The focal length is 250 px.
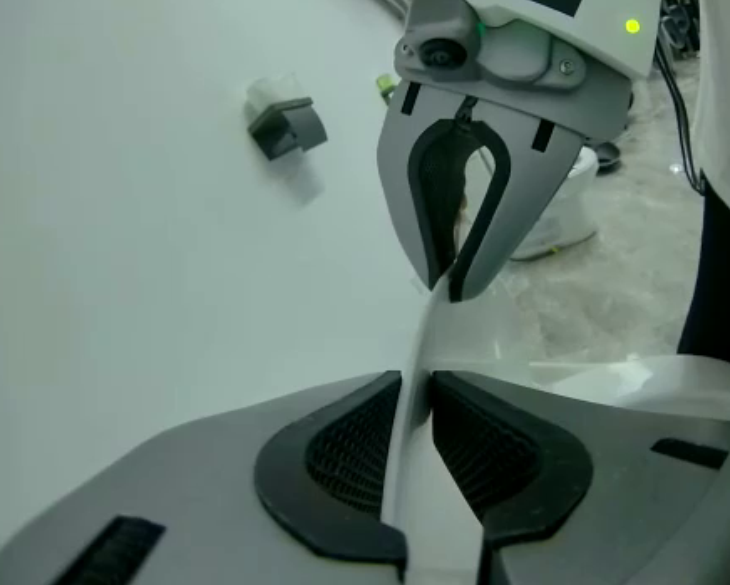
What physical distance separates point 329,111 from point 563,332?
1.242 metres

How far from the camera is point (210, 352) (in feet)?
1.334

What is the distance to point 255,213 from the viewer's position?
0.526 meters

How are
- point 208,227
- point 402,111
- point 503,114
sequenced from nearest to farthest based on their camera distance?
point 503,114
point 402,111
point 208,227

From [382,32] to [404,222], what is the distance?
118.17 inches

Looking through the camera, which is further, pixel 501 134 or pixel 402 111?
pixel 402 111

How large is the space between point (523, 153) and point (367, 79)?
5.235 ft

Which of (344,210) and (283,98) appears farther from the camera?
(344,210)

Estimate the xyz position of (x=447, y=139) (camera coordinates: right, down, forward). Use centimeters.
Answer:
(3.9, -7.5, 10.5)

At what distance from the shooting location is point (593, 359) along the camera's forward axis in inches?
25.76

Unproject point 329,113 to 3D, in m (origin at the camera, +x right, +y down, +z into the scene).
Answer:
(-0.159, -0.659, 0.810)

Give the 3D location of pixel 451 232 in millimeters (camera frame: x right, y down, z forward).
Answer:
(47, -32, 129)

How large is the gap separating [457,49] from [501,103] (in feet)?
0.090

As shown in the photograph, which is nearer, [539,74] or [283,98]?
[539,74]

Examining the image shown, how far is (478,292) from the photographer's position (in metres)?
0.120

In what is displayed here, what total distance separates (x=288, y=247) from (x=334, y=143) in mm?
468

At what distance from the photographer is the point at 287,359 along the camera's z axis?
1.699 ft

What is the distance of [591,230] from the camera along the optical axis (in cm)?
93.2

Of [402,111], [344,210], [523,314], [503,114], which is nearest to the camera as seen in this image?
[503,114]

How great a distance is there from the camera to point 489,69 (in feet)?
0.204

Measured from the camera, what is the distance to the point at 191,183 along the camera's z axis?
41.8cm

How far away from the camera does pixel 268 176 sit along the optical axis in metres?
0.567

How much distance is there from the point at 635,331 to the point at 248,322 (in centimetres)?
113.7
